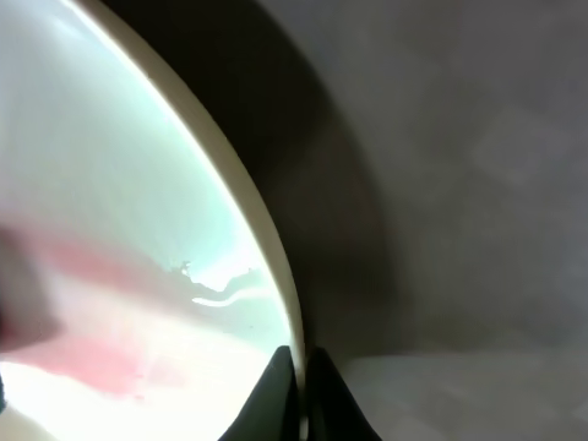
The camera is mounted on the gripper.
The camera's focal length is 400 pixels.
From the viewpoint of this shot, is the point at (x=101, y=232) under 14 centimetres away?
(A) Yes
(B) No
A
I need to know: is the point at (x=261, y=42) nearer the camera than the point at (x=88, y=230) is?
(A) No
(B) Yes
B
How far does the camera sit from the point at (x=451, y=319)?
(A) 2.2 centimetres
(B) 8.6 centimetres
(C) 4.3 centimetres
B
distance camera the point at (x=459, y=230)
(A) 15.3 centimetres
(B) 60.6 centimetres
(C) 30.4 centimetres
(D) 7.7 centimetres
D
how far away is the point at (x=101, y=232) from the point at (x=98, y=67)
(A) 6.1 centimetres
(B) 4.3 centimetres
B
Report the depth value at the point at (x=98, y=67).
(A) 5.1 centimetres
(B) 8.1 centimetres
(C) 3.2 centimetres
B
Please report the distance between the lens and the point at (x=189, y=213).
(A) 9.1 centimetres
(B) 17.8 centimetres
A
